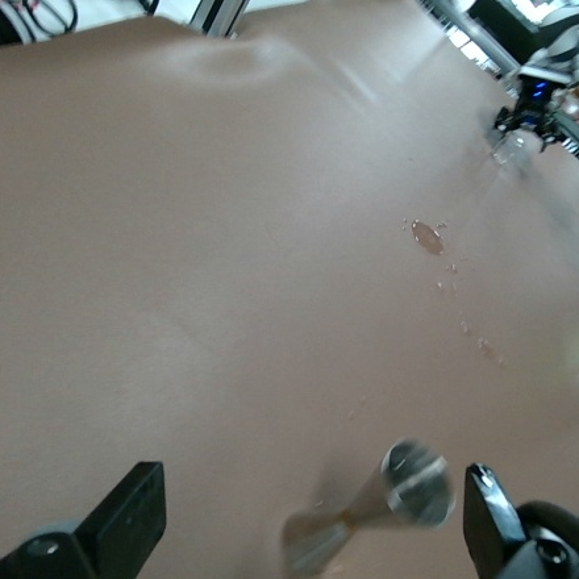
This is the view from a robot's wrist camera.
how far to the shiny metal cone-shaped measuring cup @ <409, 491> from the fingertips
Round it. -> Roughly 0.15 metres.
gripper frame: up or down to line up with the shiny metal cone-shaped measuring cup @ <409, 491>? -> Down.
